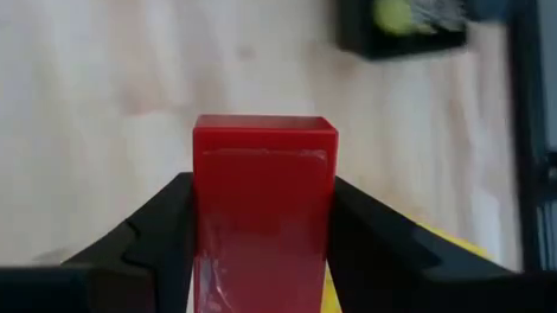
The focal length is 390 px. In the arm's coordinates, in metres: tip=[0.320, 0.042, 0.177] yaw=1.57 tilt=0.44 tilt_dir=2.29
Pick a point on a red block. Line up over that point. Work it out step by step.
Red block: pixel (262, 154)
Spot straight below the gripper: (259, 191)
Error right in the image ≈ -0.008 m
Error up in the image ≈ 0.013 m
Image right, in the arm's axes = (cos(yaw), sin(yaw)) = (cos(1.57), sin(1.57)) = (0.001, 1.000)
Image up, in the arm's axes = (-sin(yaw), cos(yaw)) = (-1.000, 0.001)
Move = error right * image right + error up * image up = -0.008 * (0.001, 1.000) + 0.013 * (-1.000, 0.001) = (-0.013, -0.008) m
Target = tip + move = (0.320, 0.042) + (-0.013, -0.008) = (0.307, 0.034) m
Distance to move = sqrt((-0.013)^2 + (-0.008)^2) = 0.015 m
Lined up before moving (within 0.02 m)? 0.015 < 0.02, so yes
